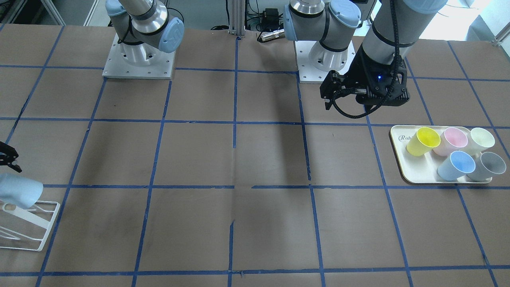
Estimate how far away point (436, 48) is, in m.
1.217
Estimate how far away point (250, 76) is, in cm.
108.4
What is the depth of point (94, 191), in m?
0.826
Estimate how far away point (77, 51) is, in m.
1.101
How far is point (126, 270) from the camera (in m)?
0.721
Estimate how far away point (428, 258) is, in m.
0.773
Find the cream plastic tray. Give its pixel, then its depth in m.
(421, 169), 0.910 m
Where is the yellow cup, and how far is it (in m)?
(426, 138), 0.922 m
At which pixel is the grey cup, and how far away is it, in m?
(487, 164), 0.876 m
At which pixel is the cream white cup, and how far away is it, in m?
(479, 139), 0.922 m
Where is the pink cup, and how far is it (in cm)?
(452, 138), 92.2 cm
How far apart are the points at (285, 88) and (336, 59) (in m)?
0.226
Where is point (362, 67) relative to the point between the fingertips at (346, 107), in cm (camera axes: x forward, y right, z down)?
-13.9, -1.7, -5.1
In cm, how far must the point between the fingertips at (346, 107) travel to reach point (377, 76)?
15.4
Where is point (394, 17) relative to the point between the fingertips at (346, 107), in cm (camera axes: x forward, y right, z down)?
-23.4, -0.8, -9.6
